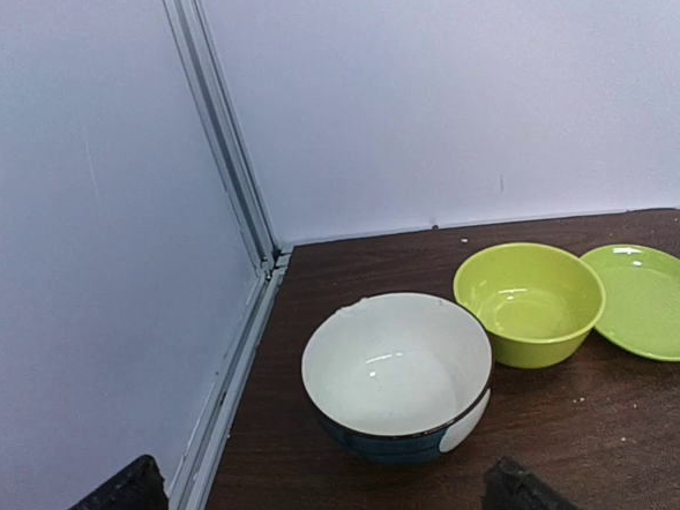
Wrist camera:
Considering the green bowl at (x=528, y=300) and the white-and-blue bowl at (x=398, y=374), the object closer to the gripper's fingertips is the white-and-blue bowl.
On the horizontal axis of the image, the green plate at (x=640, y=300) is positioned relative to the gripper on the right.
